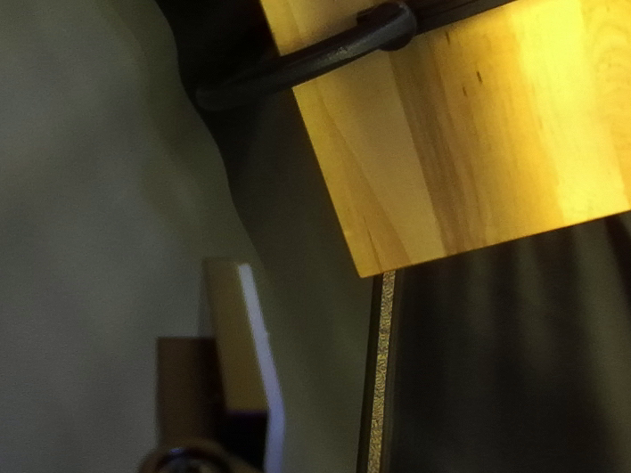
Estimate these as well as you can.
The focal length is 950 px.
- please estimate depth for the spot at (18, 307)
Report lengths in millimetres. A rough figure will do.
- The depth is 412 millimetres.
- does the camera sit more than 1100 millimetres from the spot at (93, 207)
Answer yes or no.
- no
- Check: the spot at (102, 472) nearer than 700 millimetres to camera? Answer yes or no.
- yes
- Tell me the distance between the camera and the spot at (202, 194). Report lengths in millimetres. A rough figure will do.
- It's roughly 620 millimetres from the lens.
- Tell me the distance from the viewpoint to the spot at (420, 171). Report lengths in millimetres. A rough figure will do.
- Roughly 604 millimetres from the viewpoint.
